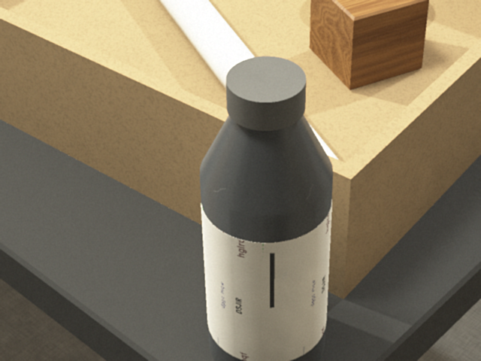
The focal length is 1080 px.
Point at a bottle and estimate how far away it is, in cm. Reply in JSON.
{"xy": [266, 219], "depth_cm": 41.0}
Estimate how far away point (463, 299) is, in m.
0.53
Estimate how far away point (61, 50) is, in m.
0.55
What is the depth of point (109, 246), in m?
0.54
